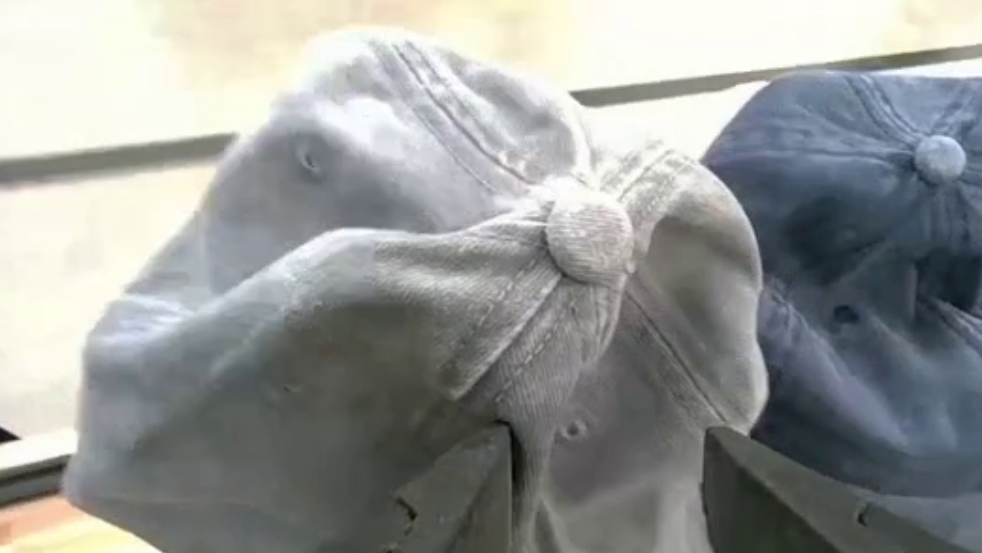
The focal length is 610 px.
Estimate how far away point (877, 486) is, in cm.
20.0
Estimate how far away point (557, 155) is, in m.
0.127
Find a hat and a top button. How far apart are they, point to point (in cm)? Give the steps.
Hat: pixel (456, 264), depth ≈ 10.8 cm
Top button: pixel (937, 151), depth ≈ 19.8 cm
Gap across the image ≈ 15.1 cm
Depth gap = 19.8 - 10.8 = 9.0 cm
Distance = √(gap across the image² + depth gap²) = √(15.1² + 9.0²) = 17.6 cm
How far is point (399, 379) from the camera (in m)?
0.112
